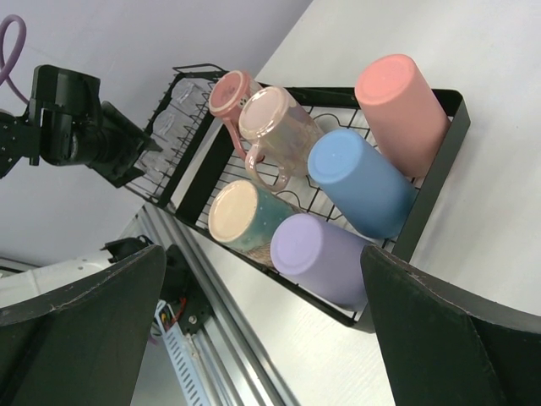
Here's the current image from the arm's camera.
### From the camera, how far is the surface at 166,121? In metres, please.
About 0.653 m

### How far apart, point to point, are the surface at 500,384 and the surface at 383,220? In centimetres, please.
About 30.3 cm

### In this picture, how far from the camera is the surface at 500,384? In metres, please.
About 0.063 m

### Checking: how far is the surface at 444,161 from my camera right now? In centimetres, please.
About 35.9 cm

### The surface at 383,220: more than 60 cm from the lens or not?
No

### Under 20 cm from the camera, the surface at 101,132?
No

